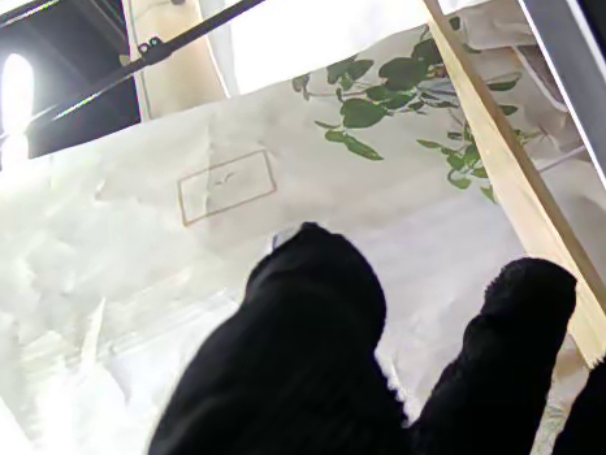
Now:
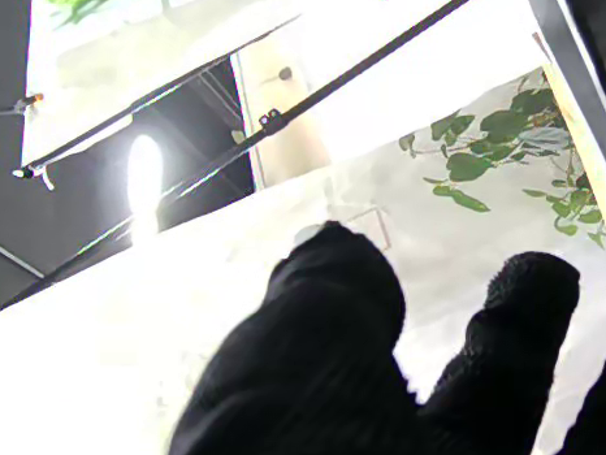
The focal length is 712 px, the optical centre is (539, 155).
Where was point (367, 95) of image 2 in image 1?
[266, 28]
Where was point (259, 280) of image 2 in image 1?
[132, 217]
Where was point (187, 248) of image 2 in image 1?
[59, 178]
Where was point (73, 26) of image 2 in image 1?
out of view
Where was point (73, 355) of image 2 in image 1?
out of view
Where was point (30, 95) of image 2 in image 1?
out of view
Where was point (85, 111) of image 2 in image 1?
out of view
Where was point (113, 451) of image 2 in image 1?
out of view
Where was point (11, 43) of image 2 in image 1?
out of view
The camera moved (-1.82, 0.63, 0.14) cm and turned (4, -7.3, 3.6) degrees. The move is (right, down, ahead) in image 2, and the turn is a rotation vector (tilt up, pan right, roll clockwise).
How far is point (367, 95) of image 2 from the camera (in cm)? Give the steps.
In image 1: (266, 28)
Lens distortion: small
Corrected for the turn = (266, 28) rotated by (-4, 7.3, -3.6) degrees = (362, 96)
Shift in x = 362 - 367 = -5 px, too small to triangulate
Estimated depth ≈ 263.3 cm
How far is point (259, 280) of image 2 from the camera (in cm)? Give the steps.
In image 1: (132, 217)
Lens distortion: small
Corrected for the turn = (132, 217) rotated by (-4, 7.3, -3.6) degrees = (247, 284)
Shift in x = 247 - 259 = -12 px
Pixels from centre = 247 - 539 = -292 px
Depth = (focal length × move right - pixels from centre × move ahead) / shift = (712 × (-1.82) - (-292) × 0.14) / (-12) = (-1295.84 - (-40.88)) / (-12) = -1254.96 / (-12) = 104.6 cm
